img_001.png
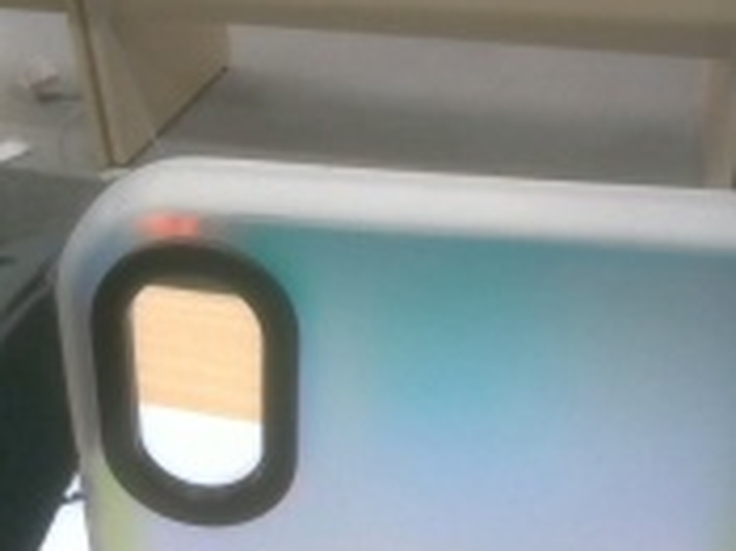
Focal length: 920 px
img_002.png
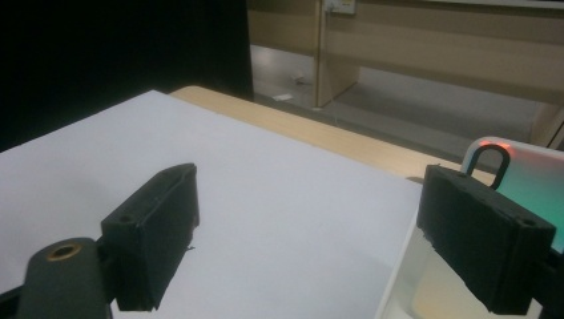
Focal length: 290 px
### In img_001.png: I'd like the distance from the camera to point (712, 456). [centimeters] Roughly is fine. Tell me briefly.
Somewhere near 8 centimetres.

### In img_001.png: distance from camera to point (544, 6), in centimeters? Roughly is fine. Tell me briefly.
Somewhere near 154 centimetres.

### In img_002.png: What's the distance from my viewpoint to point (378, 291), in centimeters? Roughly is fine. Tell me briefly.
That's 25 centimetres.

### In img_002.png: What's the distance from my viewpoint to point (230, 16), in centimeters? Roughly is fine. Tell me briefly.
About 138 centimetres from the camera.

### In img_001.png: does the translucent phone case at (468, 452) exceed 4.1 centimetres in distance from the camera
Yes.

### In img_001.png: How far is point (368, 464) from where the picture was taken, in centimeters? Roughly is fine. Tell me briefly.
The depth is 8 centimetres.

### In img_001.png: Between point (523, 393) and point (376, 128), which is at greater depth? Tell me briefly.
The more distant is point (376, 128).

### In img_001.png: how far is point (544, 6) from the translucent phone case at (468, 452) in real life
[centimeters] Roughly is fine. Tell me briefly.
That's roughly 156 centimetres.

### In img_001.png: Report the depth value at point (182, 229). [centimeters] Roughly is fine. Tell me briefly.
Depth: 7 centimetres.

